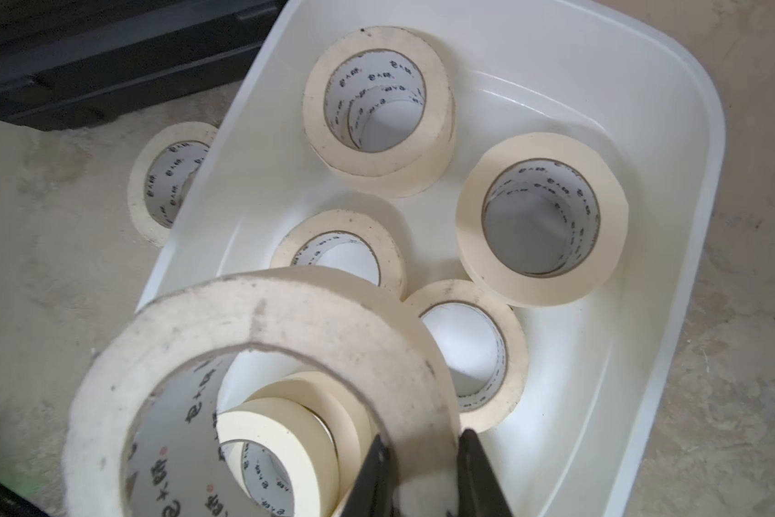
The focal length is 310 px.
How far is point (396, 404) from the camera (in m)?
0.082
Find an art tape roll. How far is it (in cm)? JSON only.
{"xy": [542, 210], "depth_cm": 28.6}
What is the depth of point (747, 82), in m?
0.289
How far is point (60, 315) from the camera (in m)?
0.319
